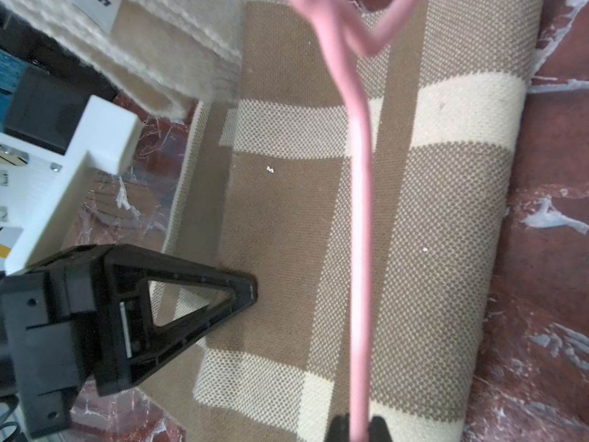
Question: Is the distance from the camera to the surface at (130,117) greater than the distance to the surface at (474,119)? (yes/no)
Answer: Yes

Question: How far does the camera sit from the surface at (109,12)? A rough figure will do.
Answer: I'd estimate 20 cm.

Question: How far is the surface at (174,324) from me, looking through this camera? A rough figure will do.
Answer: I'd estimate 22 cm.

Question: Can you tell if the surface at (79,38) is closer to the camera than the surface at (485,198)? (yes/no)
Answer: No

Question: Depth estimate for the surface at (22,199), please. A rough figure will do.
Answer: Approximately 20 cm.

